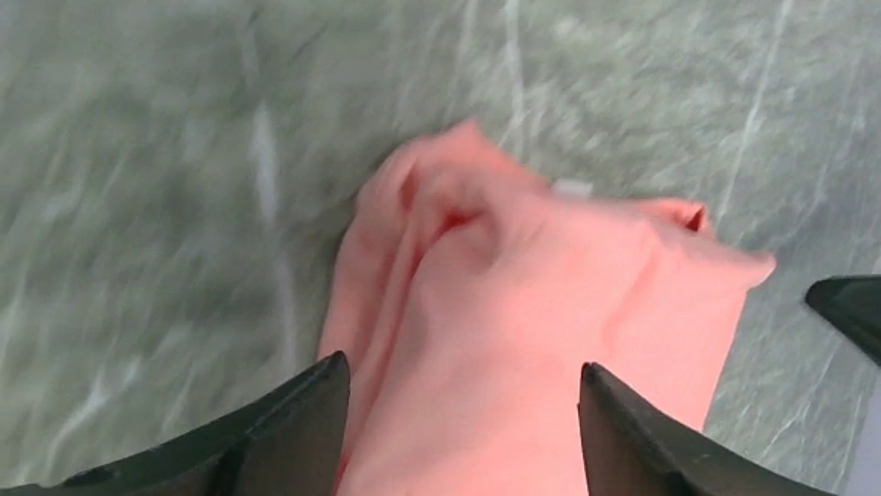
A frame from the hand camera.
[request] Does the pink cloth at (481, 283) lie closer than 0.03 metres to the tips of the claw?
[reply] Nope.
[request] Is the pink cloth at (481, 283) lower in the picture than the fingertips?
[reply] Nope.
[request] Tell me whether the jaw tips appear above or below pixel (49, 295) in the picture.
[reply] Below.
